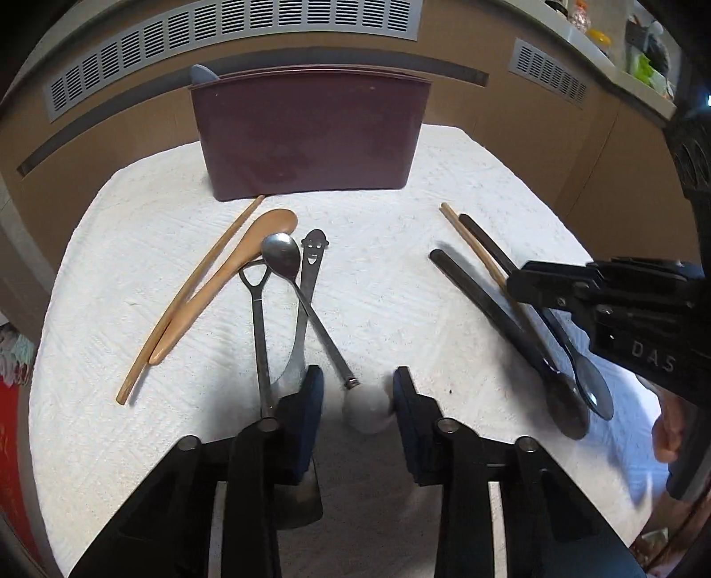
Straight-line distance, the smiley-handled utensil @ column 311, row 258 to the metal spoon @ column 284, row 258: 1.8 centimeters.
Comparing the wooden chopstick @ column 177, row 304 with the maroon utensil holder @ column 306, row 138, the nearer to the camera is the wooden chopstick.
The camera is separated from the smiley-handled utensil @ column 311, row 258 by 17.4 centimeters.
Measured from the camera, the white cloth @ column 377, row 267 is 17.6 centimeters away.
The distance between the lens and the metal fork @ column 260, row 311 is 14.8 centimeters.
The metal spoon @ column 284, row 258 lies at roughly 16.4 centimeters from the camera.
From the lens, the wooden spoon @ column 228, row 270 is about 15.8 centimeters away.
